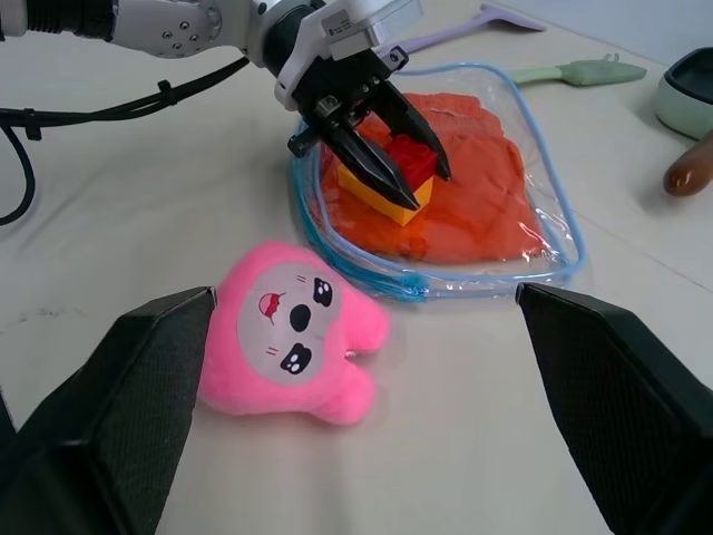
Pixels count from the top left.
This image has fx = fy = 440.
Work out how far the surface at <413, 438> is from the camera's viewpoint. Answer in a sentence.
Looking through the camera, the surface at <413, 438> is about 23.4 cm away.
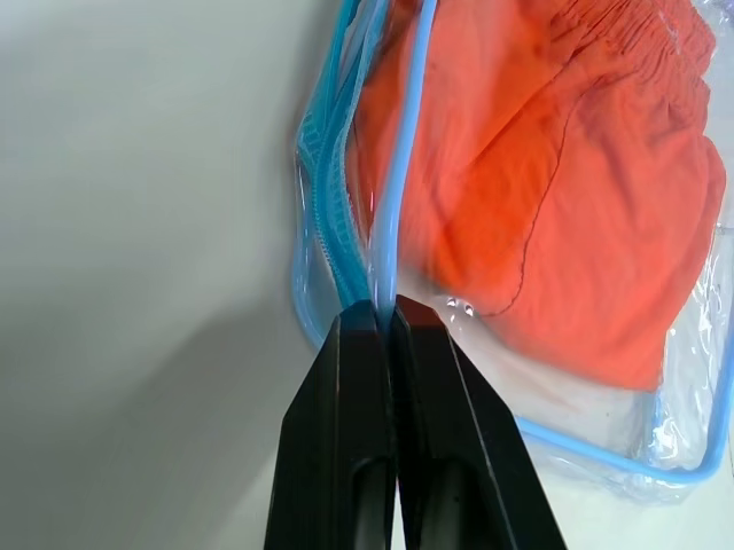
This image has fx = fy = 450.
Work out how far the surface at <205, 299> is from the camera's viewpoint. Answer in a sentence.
Looking through the camera, the surface at <205, 299> is about 11.6 cm away.
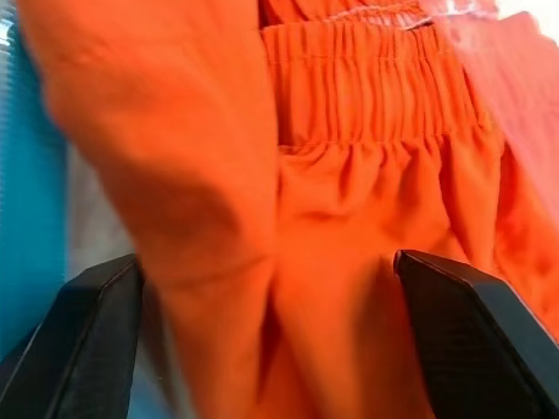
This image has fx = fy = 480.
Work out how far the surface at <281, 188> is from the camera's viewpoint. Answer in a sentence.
Looking through the camera, the surface at <281, 188> is about 10.1 cm away.
